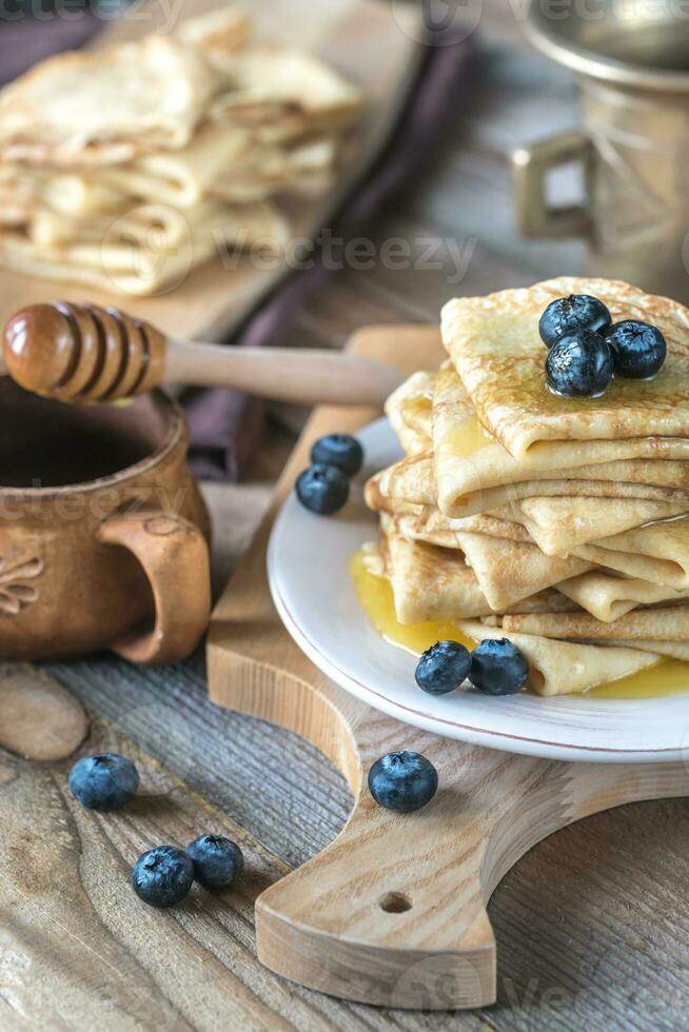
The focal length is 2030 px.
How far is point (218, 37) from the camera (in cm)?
71.3
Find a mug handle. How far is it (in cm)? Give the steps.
Pixel: (168, 583)
Endpoints: (155, 511), (174, 661)
Apparent span = √((174 - 155)² + (661 - 511)²) = 151 px
Actual span ≈ 3.5 cm
Depth = focal length · actual span / apparent span = 2030 · 3.5 / 151 = 47.1 cm
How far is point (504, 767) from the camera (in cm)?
44.2
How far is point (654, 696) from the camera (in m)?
0.443
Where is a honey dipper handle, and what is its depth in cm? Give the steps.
Pixel: (283, 373)
Endpoints: (165, 360), (397, 385)
Apparent span = √((397 - 165)² + (385 - 360)²) = 233 px
Actual span ≈ 6.0 cm
Depth = focal length · actual span / apparent span = 2030 · 6.0 / 233 = 52.3 cm
